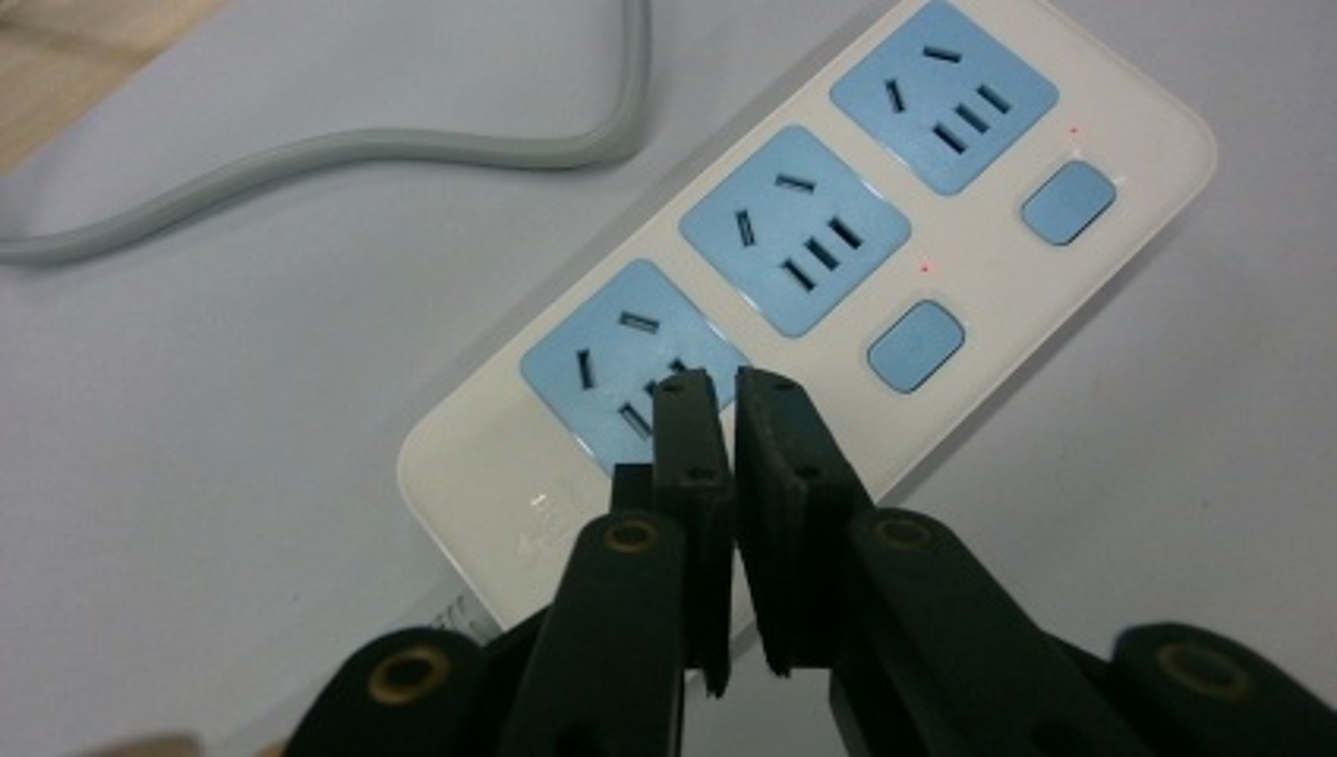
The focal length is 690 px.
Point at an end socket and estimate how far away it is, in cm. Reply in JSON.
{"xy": [632, 370], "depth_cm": 13.2}
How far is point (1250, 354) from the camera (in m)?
0.154
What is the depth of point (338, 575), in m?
0.158
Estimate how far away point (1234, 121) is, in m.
0.167
